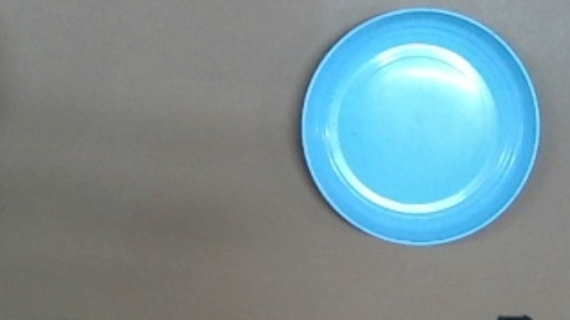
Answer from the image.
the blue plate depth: 59.8 cm
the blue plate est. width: 19.7 cm
